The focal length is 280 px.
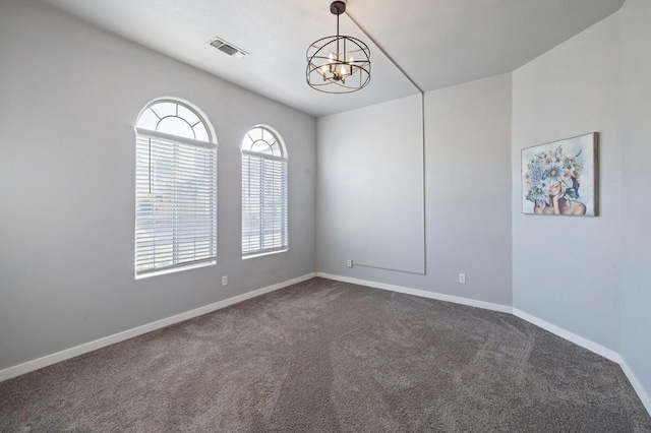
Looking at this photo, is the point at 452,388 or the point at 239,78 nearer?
the point at 452,388

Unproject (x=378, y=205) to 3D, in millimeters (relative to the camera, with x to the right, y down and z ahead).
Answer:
(873, -175, 4543)

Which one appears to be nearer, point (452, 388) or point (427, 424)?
point (427, 424)

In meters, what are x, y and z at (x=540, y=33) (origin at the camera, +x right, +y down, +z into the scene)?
(2.06, -1.76, 2.67)

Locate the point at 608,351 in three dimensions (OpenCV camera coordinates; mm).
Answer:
(2488, 1184, 2439)

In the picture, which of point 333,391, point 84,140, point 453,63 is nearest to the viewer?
point 333,391

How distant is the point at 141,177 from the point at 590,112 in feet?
14.6

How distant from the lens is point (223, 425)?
1.70 metres

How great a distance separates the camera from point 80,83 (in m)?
2.50

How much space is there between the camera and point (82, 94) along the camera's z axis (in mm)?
2508

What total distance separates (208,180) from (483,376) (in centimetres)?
351

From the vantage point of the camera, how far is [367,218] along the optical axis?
466 centimetres

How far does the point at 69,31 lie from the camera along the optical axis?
7.98 ft

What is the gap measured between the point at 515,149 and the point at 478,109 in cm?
72

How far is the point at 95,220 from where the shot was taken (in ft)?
8.51

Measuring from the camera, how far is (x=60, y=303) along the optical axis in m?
2.40

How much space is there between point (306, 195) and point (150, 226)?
103 inches

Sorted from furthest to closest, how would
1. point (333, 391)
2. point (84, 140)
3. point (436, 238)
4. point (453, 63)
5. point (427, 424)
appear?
point (436, 238), point (453, 63), point (84, 140), point (333, 391), point (427, 424)

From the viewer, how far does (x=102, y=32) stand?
2.62 meters

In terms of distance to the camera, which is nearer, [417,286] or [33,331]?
[33,331]

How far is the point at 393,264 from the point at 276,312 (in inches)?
77.7

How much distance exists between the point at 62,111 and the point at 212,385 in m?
2.62

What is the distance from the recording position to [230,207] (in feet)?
12.4
